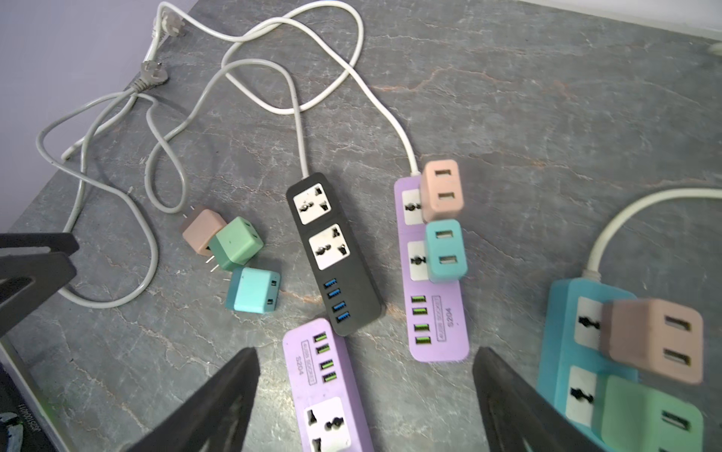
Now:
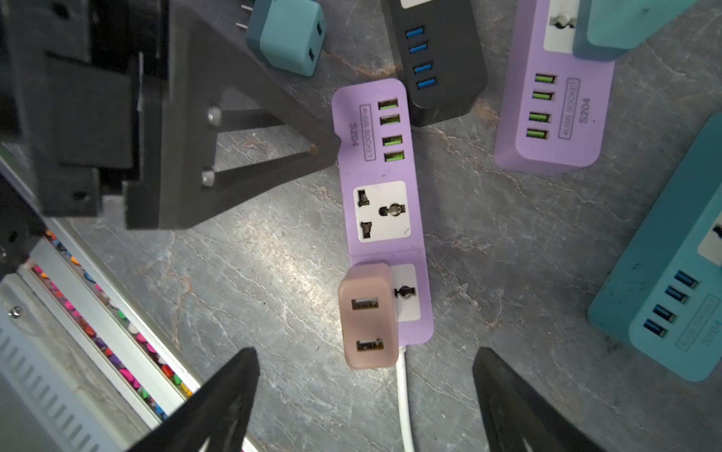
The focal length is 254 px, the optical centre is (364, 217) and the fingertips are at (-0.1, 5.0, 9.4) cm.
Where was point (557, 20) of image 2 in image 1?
[415, 259]
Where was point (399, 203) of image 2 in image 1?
[338, 417]
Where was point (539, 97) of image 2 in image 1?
[418, 312]
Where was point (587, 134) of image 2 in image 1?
[456, 335]
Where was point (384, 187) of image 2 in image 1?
[326, 404]
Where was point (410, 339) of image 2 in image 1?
out of view
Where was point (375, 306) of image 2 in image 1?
out of view
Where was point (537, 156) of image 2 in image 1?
[427, 358]
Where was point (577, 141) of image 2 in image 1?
[451, 341]
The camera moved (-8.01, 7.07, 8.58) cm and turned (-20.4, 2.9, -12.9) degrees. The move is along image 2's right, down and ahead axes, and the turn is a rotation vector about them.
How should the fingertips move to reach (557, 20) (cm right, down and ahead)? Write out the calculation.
In image 1: (415, 259)
Lens distortion: small, but non-square pixels can throw off triangulation
Depth ~ 15.3 cm
Right of the camera ~ 11.7 cm
Down from the camera ~ -11.1 cm
Offset = (right, down, depth) - fingertips = (11.7, -11.1, 15.3) - (-0.1, 5.0, 9.4) = (11.8, -16.1, 5.9) cm
Is that point where the fingertips would close? no
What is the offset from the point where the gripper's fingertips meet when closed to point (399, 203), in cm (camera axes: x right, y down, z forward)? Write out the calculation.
In image 1: (338, 417)
Lens distortion: small
Corrected for the turn = (338, 417) rotated by (20.4, -2.9, 12.9) degrees = (303, 291)
Shift in x = 303 - 399 = -96 px
Pixels from centre = 303 - 364 = -61 px
Depth = (focal length * move right - pixels from centre * move ahead) / shift = (254 * (-8.01) - (-61) * 8.58) / (-96) = (-2034.54 - (-523.38)) / (-96) = -1511.16 / (-96) = 15.7 cm
Right of the camera = (x - centre x) * depth / focal length = (399 - 364) * 15.7 / 254 = 2.2 cm
Down from the camera = (y - centre y) * depth / focal length = (203 - 217) * 15.7 / 254 = -0.9 cm
Offset = (right, down, depth) - fingertips = (2.2, -0.9, 15.7) - (-0.1, 5.0, 9.4) = (2.3, -5.9, 6.3) cm
Is that point where the fingertips would close? no
